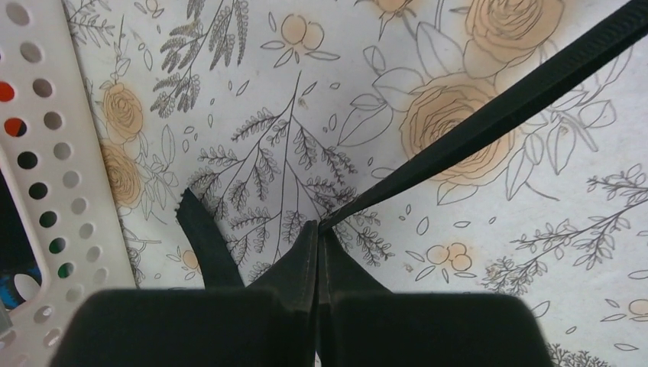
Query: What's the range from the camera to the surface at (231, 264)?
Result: About 17.8 cm
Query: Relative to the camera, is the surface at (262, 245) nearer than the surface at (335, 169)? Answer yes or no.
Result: No
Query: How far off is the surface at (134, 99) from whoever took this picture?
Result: About 16.1 cm
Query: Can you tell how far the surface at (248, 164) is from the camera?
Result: About 15.3 cm
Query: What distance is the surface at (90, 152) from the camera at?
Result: About 17.2 cm
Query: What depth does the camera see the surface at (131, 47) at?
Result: About 15.1 cm
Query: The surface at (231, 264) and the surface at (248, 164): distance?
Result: About 6.0 cm
